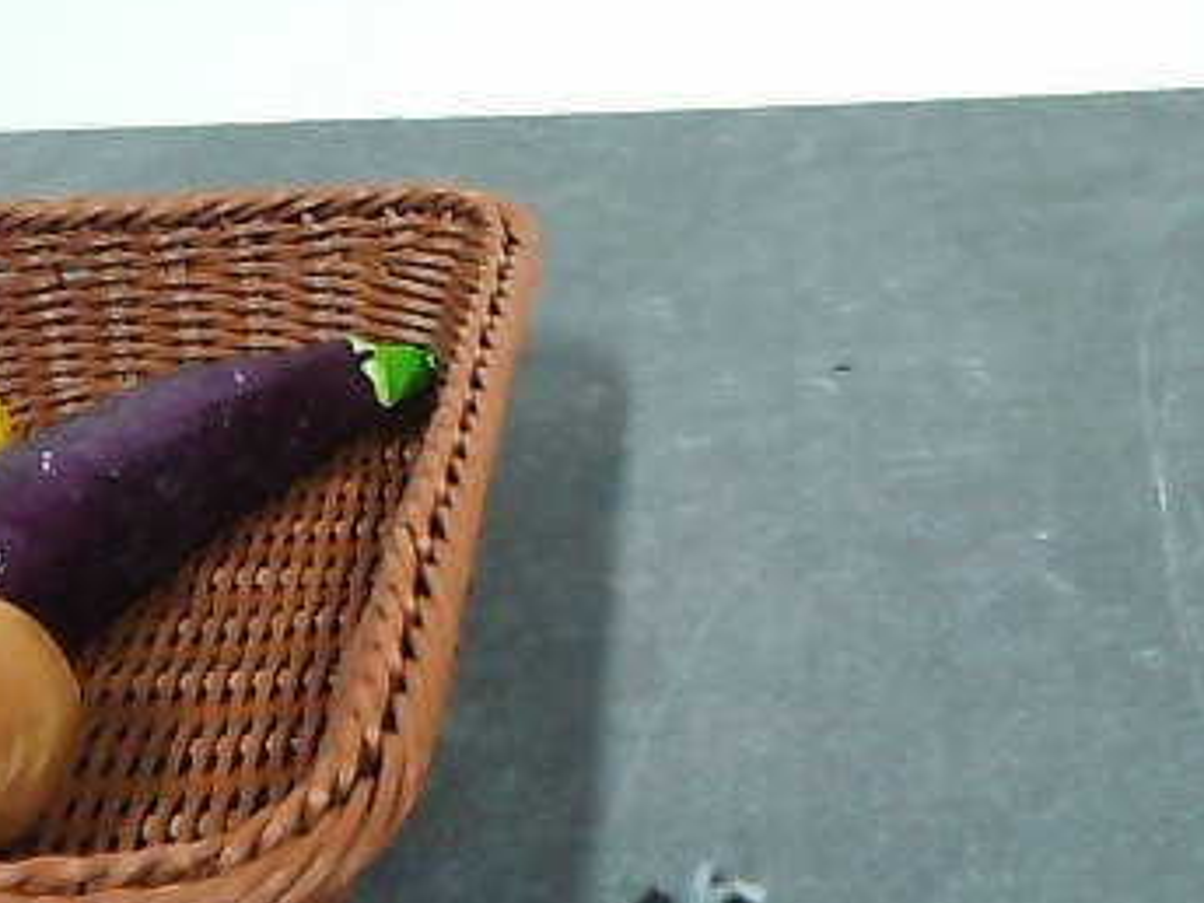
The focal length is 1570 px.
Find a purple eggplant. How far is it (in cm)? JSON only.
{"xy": [78, 516], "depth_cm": 33.3}
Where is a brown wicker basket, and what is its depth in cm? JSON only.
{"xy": [267, 694], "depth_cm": 33.8}
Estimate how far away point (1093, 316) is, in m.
0.518
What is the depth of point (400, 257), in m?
0.442
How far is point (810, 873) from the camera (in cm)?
30.7
